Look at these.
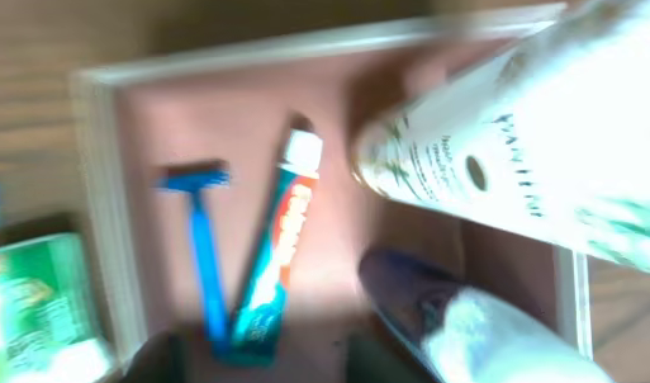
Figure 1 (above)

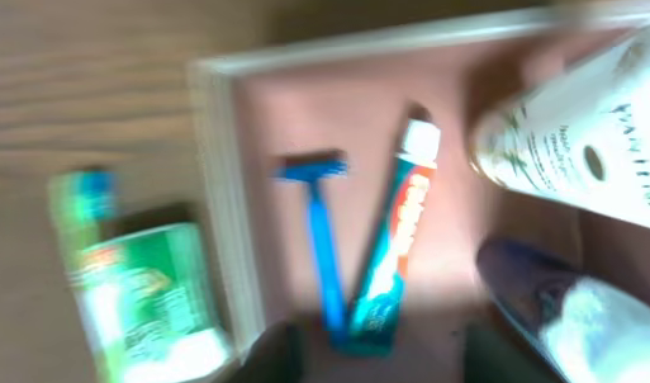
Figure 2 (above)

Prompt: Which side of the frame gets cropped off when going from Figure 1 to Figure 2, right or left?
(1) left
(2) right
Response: 2

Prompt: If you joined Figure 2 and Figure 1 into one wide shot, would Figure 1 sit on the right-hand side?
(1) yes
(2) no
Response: 1

